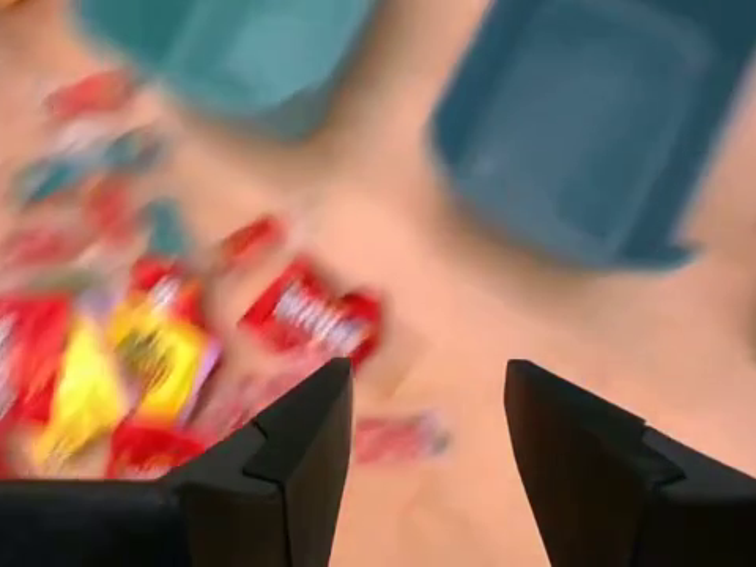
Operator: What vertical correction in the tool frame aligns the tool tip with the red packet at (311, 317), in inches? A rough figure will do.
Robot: 3 down
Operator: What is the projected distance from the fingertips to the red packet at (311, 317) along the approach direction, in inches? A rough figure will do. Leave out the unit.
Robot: 7
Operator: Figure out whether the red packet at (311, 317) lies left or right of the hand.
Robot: left
